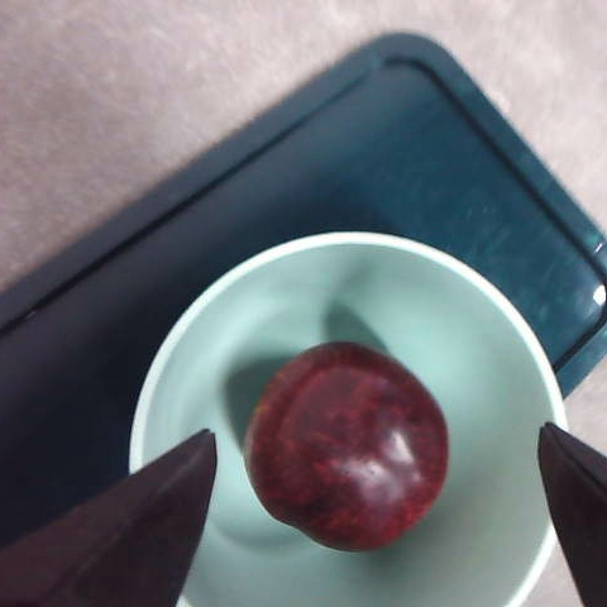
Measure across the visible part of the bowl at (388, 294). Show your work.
Real size ≈ 12.1 cm
Edge pixels: (134, 419), (564, 419)
Apparent size = 564 - 134 = 430 px
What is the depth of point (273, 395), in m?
0.171
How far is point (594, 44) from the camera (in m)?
0.277
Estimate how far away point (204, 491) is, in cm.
11.5
